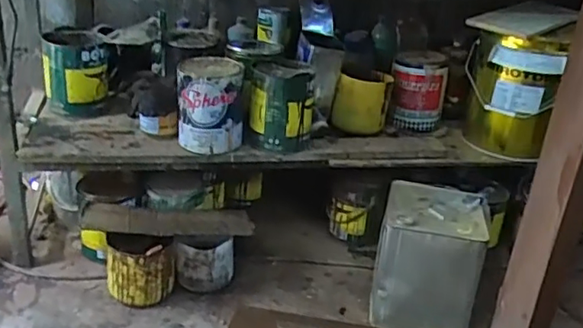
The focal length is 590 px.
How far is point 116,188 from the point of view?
1.62m

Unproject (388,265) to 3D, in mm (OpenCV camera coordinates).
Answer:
(232, 243, 1410)

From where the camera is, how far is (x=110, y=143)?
1523 millimetres

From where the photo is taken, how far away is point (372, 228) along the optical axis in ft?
5.83

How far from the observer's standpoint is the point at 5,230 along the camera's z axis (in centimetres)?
167.5

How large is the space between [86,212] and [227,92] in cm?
47.7

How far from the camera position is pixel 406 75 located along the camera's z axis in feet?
5.63

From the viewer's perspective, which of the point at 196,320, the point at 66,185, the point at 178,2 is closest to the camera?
the point at 196,320

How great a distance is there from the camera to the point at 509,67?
5.090ft

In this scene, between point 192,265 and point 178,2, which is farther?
point 178,2

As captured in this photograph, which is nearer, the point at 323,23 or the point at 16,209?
the point at 16,209

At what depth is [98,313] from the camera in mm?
1451

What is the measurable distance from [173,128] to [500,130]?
92.6 centimetres

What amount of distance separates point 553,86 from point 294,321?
47.87 inches

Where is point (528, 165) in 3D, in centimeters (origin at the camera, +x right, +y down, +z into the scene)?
(69.9, 0.6, 173.0)

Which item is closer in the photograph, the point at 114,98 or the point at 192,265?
the point at 192,265

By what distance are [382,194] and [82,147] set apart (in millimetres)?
838

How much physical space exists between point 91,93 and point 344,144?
719 mm

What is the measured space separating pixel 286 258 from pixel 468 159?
608 mm

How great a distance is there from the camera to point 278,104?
1470 millimetres

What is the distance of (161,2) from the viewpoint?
1904 mm

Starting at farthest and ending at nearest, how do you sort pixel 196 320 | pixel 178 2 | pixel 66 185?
pixel 178 2 → pixel 66 185 → pixel 196 320

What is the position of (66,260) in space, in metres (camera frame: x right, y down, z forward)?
(-0.629, 0.270, 1.640)
